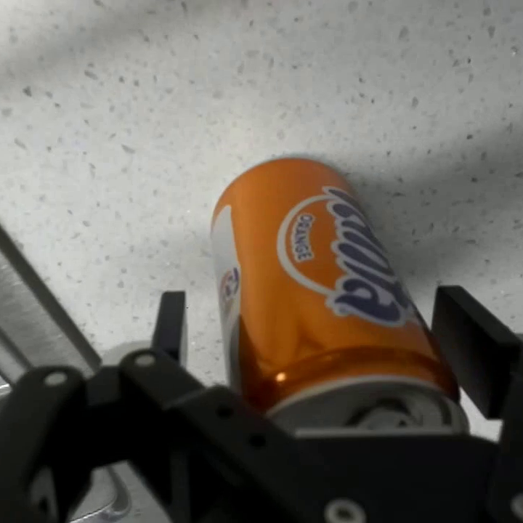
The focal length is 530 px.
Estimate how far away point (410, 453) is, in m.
0.089
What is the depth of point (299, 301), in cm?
13.2
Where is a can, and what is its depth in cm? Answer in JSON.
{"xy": [335, 362], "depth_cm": 11.8}
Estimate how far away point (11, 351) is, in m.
0.244
